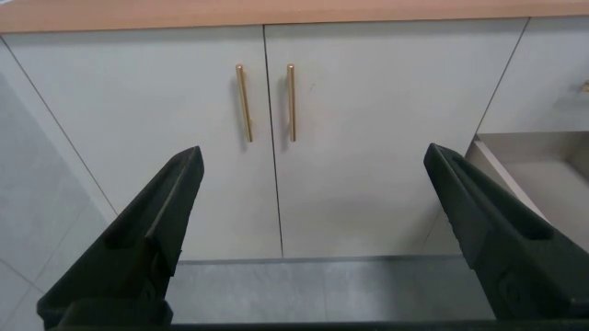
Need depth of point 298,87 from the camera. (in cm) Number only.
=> 52
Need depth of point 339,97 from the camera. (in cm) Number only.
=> 54
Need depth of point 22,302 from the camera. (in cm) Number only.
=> 51
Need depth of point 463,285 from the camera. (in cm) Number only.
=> 95
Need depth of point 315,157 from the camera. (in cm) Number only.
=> 64
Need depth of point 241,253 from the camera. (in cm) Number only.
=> 88
